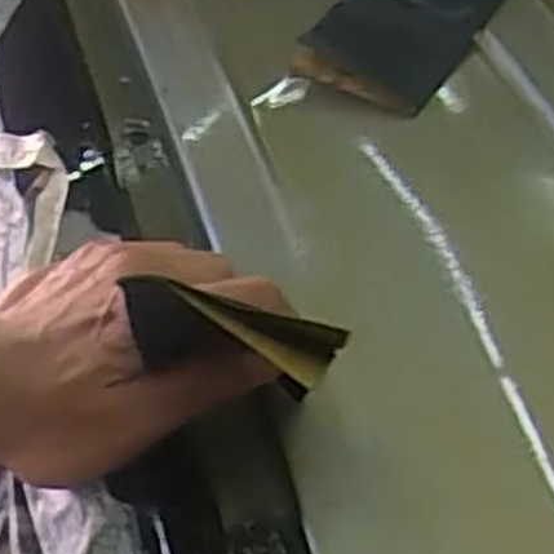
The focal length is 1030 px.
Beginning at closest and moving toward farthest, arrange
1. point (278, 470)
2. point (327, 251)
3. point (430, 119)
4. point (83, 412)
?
point (83, 412)
point (278, 470)
point (327, 251)
point (430, 119)

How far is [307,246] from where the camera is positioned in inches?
18.21

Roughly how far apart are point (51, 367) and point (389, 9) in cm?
29.2

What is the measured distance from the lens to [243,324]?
11.86 inches

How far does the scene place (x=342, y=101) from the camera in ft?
1.723

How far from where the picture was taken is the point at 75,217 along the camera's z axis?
467 mm

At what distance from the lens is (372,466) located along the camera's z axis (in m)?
0.384

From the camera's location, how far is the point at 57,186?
1.562ft

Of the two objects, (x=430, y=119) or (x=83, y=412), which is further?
(x=430, y=119)

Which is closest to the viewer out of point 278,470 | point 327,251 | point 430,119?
point 278,470

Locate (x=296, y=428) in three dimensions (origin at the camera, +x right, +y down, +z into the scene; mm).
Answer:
(7, 59, 399)

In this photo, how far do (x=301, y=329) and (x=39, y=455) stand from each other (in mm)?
124

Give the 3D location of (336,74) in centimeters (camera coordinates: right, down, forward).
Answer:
(2.9, -10.1, 51.7)

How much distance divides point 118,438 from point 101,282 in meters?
0.058

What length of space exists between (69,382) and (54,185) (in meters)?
0.142

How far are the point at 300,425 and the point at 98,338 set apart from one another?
87 mm

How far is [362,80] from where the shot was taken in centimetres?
51.7

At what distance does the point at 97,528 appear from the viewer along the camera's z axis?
374 mm

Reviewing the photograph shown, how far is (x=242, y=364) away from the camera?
1.186ft

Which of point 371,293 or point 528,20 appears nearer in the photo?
point 371,293

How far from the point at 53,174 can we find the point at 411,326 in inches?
7.24

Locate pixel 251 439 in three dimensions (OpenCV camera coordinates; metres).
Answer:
(-0.010, 0.064, 0.403)
